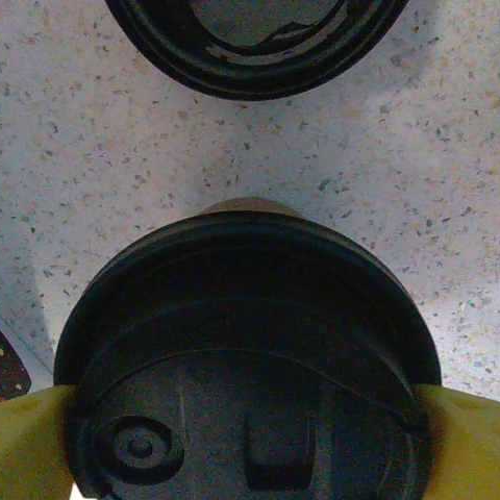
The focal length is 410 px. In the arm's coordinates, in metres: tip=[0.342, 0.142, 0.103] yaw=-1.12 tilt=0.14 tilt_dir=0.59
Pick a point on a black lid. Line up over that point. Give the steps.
Black lid: at (246, 353)
Where the gripper would land: (242, 405)
Gap right in the image: about 0.001 m
Gap up in the image: about 0.023 m
Image right, in the arm's axes = (cos(yaw), sin(yaw)) = (cos(-1.12), sin(-1.12)) = (0.436, -0.900)
Image up, in the arm's axes = (-sin(yaw), cos(yaw)) = (0.900, 0.436)
Move = gap right * image right + gap up * image up = 0.001 * (0.436, -0.900) + 0.023 * (0.900, 0.436) = (0.021, 0.009) m
Goal = tip + move = (0.342, 0.142) + (0.021, 0.009) = (0.363, 0.151) m
Distance to move = sqrt(0.021^2 + 0.009^2) = 0.023 m
Lined up to begin with (within 0.02 m)? 0.023 >= 0.02, so no
